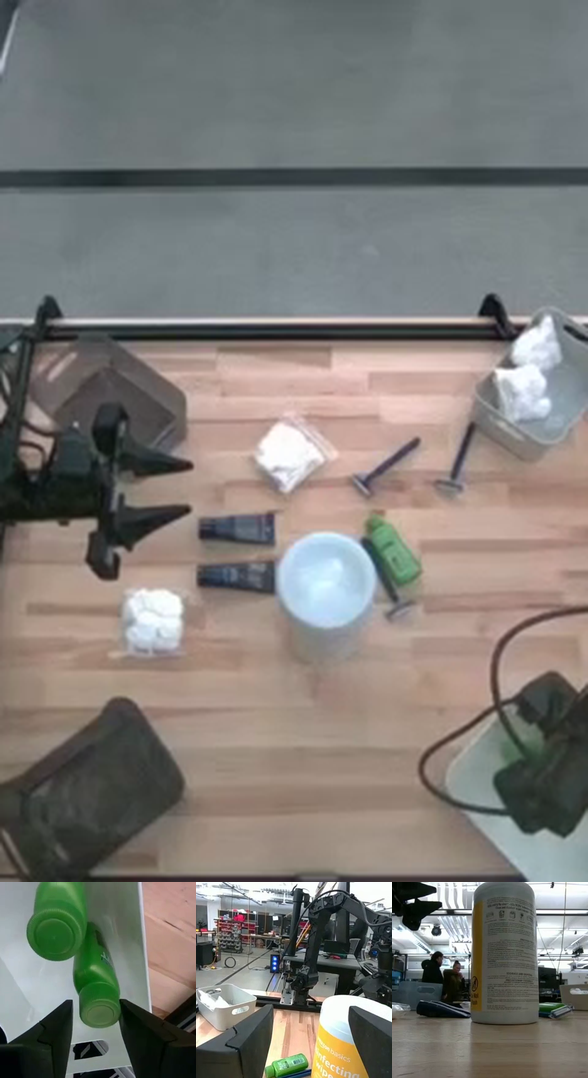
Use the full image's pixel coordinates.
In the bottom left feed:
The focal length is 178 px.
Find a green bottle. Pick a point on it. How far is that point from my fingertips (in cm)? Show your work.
Where the fingertips would meet: at (99, 1009), depth ≈ 10.9 cm
Green bottle: at (94, 980), depth ≈ 9.7 cm
Forward = object depth - fingertip depth = 9.7 - 10.9 = -1.2 cm
Right of the fingertips ≈ -0.4 cm
Down from the fingertips ≈ -1.8 cm
Total distance = sqrt(forward^2 + right^2 + down^2) = sqrt((-1.2)^2 + (-0.4)^2 + (-1.8)^2) = 2.2 cm
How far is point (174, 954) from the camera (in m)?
0.185
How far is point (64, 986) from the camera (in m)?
0.208
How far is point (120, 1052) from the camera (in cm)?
17.5
